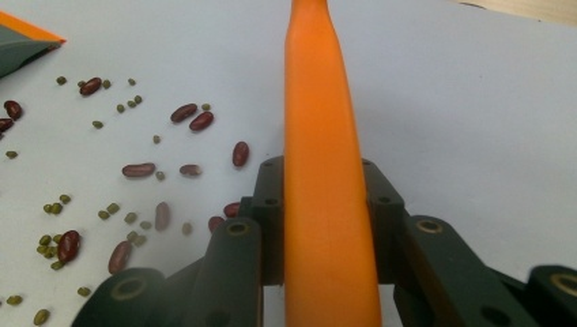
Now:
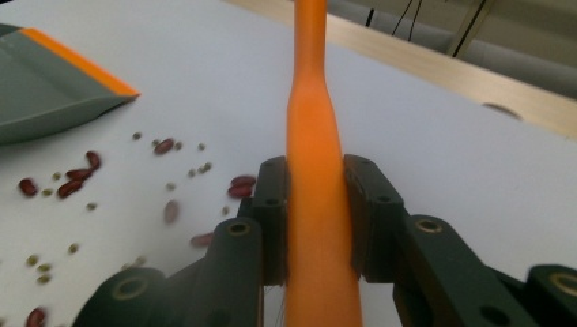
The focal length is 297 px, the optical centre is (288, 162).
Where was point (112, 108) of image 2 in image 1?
[33, 56]
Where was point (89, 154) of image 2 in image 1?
[7, 104]
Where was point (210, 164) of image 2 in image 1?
[141, 96]
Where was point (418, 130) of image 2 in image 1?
[372, 34]
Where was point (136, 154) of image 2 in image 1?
[63, 98]
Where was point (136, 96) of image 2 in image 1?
[61, 42]
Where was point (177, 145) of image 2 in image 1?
[106, 82]
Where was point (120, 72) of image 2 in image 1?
[43, 21]
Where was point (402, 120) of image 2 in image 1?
[354, 27]
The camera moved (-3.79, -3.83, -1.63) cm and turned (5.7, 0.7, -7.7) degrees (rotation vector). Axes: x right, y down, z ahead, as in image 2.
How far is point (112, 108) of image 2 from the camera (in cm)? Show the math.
In image 1: (33, 56)
Lens distortion: small
Corrected for the turn = (33, 56) rotated by (-5.7, -0.7, 7.7) degrees = (50, 55)
Shift in x = 50 - 112 = -62 px
Pixels from centre = 50 - 288 = -238 px
Depth = (focal length * move right - pixels from centre * move ahead) / shift = (297 * (-3.79) - (-238) * (-1.63)) / (-62) = (-1125.63 - 387.94) / (-62) = -1513.57 / (-62) = 24.4 cm
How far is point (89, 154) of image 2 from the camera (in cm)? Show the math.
In image 1: (7, 104)
Lens distortion: small
Corrected for the turn = (7, 104) rotated by (-5.7, -0.7, 7.7) degrees = (14, 97)
Shift in x = 14 - 89 = -75 px
Pixels from centre = 14 - 288 = -274 px
Depth = (focal length * move right - pixels from centre * move ahead) / shift = (297 * (-3.79) - (-274) * (-1.63)) / (-75) = (-1125.63 - 446.62) / (-75) = -1572.25 / (-75) = 21.0 cm
